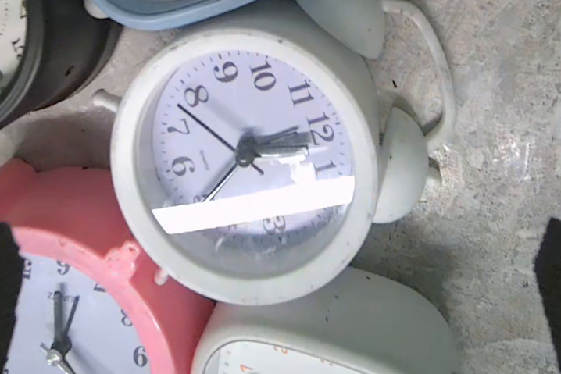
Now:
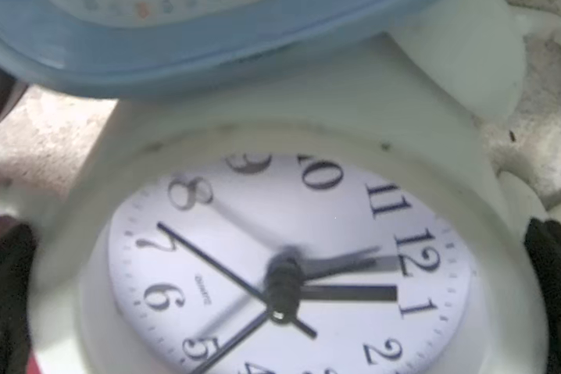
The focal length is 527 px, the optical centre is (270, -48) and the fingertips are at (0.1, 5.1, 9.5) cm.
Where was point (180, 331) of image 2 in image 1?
[192, 190]
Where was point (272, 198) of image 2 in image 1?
[239, 97]
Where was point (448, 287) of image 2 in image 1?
[340, 151]
